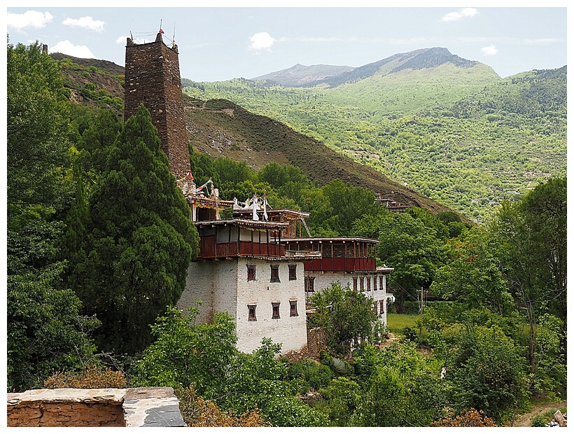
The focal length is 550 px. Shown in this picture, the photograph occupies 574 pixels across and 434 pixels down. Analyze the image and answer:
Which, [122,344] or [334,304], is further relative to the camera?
[334,304]

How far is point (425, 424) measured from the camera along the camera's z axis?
16.1 m

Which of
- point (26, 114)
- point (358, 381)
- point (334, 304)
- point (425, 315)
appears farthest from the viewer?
point (425, 315)

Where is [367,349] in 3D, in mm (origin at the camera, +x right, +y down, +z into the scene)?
(3596, 5900, 24328)

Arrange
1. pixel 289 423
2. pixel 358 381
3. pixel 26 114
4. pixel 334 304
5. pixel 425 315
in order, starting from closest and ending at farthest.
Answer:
pixel 289 423
pixel 26 114
pixel 358 381
pixel 334 304
pixel 425 315

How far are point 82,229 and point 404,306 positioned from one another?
33612 millimetres

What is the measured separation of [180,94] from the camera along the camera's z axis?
29266 mm

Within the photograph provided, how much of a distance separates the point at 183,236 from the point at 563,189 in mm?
21849

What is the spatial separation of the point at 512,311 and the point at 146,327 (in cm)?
2220

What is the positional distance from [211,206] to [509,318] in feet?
58.2

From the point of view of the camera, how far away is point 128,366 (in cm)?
1877

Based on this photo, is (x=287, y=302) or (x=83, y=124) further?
(x=83, y=124)

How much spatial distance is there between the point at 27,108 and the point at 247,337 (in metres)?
12.7

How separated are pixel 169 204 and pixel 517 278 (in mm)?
22453

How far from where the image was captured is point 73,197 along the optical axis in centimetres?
2119

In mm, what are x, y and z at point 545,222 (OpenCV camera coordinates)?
(14771, 340, 31234)

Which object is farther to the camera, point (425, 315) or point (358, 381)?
point (425, 315)

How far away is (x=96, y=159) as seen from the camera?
28.8 m

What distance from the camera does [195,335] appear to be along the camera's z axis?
47.6ft

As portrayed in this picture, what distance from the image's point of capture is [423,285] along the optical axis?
49281 mm

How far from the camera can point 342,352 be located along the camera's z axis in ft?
89.9

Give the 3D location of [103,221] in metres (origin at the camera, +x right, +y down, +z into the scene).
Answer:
(-6.94, 0.17, 20.67)

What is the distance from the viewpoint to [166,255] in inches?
795
